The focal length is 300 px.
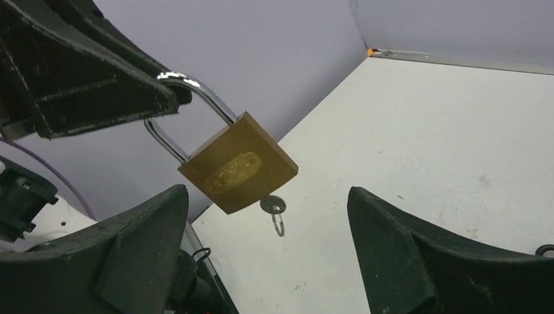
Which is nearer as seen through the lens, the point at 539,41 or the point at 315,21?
the point at 539,41

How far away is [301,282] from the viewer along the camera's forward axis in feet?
1.718

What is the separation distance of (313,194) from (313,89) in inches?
15.19

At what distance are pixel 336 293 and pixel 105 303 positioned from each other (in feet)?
1.521

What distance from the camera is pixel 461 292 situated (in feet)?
0.202

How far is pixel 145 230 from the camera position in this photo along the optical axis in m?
0.098

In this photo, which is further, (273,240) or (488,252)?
(273,240)

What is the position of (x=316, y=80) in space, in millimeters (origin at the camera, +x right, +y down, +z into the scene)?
(118, -228, 903)

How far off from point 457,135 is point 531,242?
0.747 feet

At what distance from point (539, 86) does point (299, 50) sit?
1.753 feet

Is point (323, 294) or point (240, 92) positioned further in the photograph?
point (240, 92)

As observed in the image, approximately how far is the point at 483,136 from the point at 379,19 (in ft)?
1.510

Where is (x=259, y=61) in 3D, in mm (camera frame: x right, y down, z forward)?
(-45, -250, 794)

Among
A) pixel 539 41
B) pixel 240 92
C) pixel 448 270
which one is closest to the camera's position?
pixel 448 270

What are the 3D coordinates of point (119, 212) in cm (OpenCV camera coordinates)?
(-38.8, 13.5, 73.9)

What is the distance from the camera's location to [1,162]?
1.402 feet

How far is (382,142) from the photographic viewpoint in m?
0.649

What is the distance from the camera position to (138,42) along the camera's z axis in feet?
2.092

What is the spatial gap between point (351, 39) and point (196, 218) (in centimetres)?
69.2

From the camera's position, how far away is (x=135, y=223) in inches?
3.67

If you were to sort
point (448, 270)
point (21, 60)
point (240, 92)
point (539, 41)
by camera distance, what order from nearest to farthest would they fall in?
1. point (448, 270)
2. point (21, 60)
3. point (539, 41)
4. point (240, 92)

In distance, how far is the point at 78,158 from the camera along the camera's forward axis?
0.653m

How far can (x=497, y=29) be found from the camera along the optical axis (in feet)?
1.996
